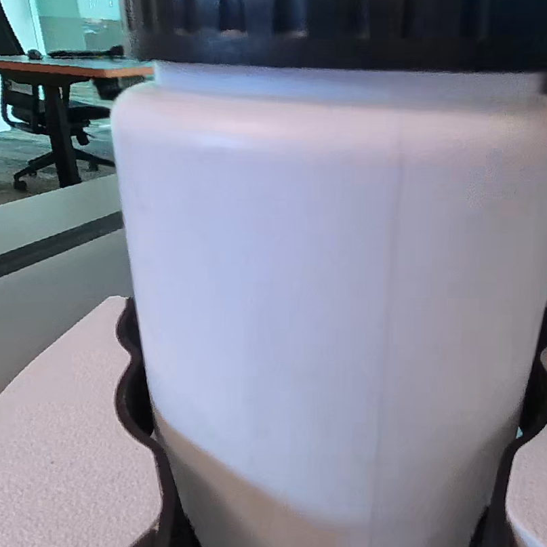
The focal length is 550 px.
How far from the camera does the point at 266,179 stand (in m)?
0.064

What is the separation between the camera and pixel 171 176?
7.0 centimetres

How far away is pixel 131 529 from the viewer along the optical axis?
0.069m

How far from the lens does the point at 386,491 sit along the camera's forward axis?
7.8 centimetres

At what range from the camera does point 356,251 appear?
0.211 ft

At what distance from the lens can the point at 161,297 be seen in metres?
0.080

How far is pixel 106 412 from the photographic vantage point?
0.296ft

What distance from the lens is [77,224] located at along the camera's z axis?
0.656 m

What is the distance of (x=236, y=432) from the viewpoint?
7.9cm
